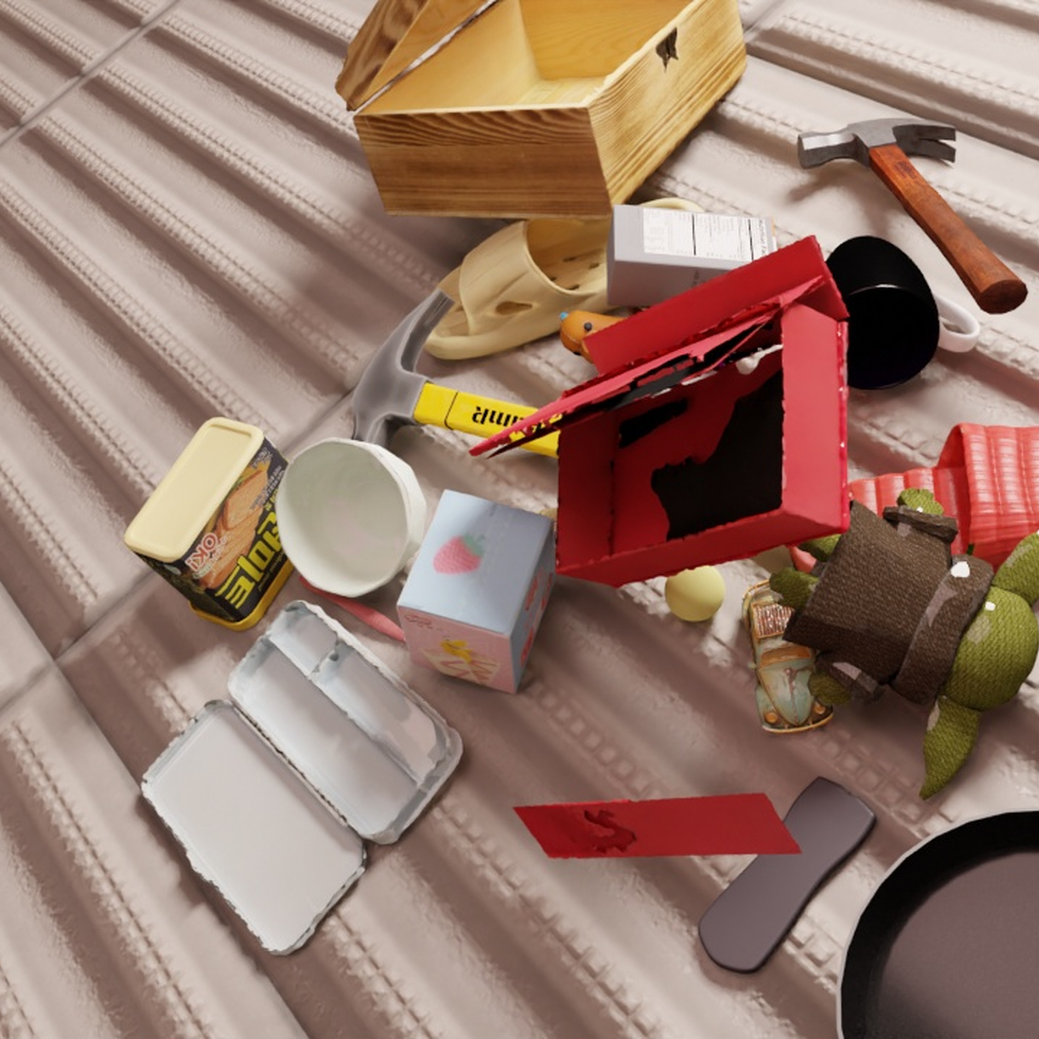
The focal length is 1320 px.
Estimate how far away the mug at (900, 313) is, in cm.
92.9
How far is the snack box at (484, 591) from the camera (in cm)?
88.4
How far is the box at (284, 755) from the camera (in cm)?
91.5
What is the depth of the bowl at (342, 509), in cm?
98.9
